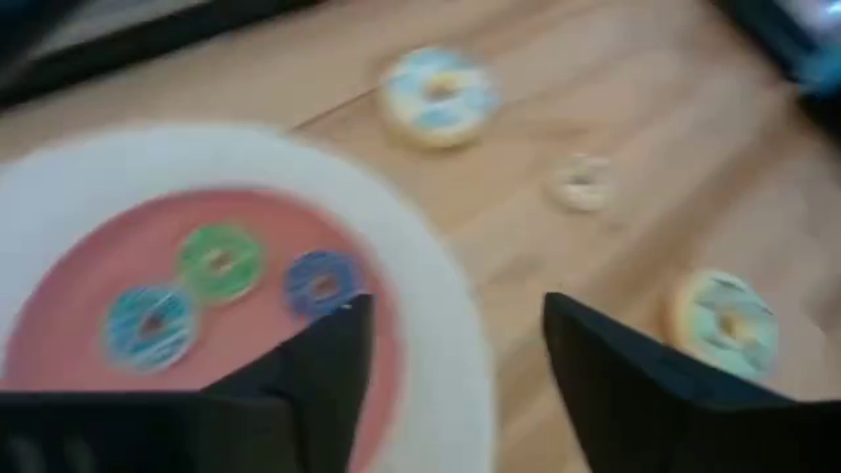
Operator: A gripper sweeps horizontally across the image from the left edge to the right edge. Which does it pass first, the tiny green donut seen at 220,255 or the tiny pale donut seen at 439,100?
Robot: the tiny green donut
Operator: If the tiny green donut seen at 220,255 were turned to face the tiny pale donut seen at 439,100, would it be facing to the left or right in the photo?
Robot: right
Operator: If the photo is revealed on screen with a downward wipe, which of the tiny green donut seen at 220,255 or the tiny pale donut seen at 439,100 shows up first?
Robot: the tiny pale donut
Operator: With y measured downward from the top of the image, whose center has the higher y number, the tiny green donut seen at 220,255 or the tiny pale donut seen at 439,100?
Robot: the tiny green donut
